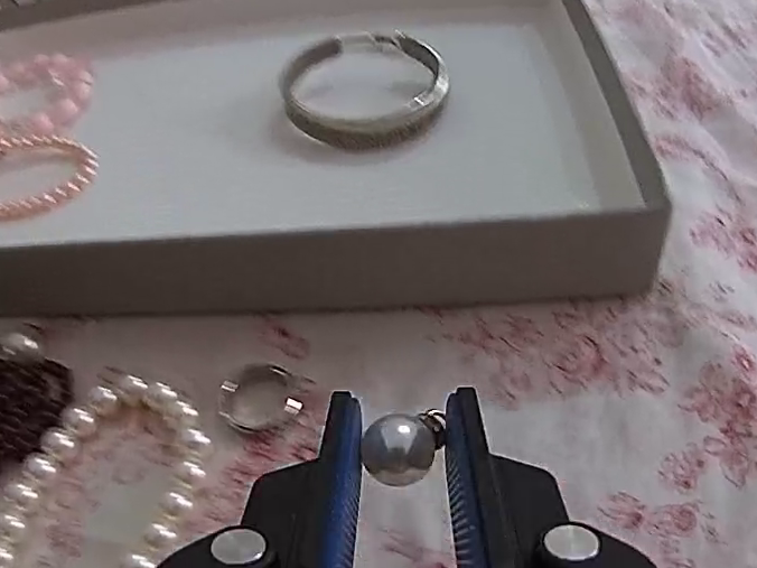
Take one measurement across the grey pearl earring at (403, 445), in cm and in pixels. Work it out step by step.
Actual size ~ 1.3 cm
Endpoints: (401, 412), (407, 485)
Size in pixels = sqrt((407 - 401)**2 + (485 - 412)**2) = 73 px
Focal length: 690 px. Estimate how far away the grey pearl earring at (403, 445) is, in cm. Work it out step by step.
Depth = focal length * actual size / size in pixels = 690 * 1.3 / 73 = 12.3 cm
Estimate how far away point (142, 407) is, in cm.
18.2
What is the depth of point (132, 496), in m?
0.162
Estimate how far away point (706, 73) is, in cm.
28.8
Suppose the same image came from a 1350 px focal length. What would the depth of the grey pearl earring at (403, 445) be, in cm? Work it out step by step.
Depth = focal length * actual size / size in pixels = 1350 * 1.3 / 73 = 24.0 cm
